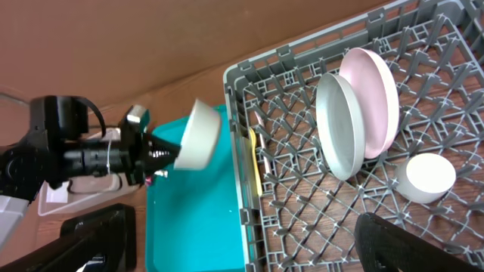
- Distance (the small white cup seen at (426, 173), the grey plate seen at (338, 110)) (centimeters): 16.0
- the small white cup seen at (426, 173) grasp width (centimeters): 8.8
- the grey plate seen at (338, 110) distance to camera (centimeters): 43.5
